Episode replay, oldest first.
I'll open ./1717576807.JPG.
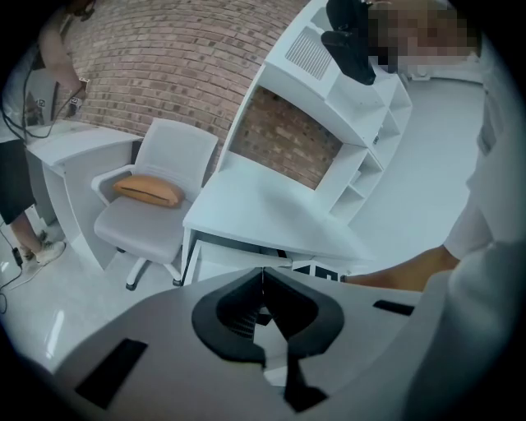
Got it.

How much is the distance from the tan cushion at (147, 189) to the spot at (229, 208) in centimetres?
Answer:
54.7
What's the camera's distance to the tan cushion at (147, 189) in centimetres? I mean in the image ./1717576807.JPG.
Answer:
51.3
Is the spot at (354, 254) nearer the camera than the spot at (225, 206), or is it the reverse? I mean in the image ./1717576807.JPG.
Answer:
spot at (225, 206)
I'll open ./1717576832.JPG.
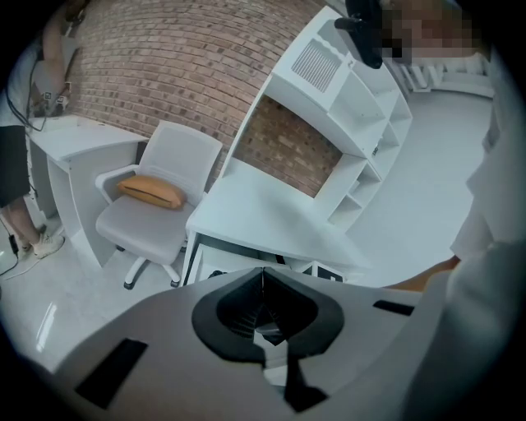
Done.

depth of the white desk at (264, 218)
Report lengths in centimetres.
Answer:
42.9
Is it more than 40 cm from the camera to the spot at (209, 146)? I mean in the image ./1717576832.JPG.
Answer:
yep
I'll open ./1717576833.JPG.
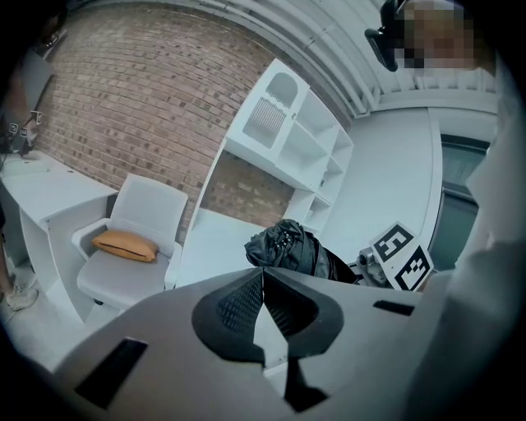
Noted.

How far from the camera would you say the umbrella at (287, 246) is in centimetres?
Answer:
13.6
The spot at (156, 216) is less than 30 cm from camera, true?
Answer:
nope
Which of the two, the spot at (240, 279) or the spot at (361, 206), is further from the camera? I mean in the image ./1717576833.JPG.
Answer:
spot at (361, 206)
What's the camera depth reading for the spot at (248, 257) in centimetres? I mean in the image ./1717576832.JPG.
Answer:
40.2
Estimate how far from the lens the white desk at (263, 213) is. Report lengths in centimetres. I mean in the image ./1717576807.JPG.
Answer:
40.3
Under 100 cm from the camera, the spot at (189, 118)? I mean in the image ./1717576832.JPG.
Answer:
yep
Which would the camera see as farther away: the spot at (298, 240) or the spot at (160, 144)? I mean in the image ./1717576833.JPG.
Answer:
spot at (160, 144)
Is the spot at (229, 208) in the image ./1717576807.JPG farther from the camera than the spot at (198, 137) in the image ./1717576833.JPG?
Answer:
nope
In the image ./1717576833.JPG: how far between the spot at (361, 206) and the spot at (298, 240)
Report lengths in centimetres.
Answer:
127.7
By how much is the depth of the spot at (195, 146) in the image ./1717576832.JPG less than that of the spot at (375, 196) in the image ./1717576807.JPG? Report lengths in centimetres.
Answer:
20.8
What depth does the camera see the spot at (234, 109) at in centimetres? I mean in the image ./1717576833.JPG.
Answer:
76.1
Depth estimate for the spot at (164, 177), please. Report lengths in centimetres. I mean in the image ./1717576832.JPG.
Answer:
64.3
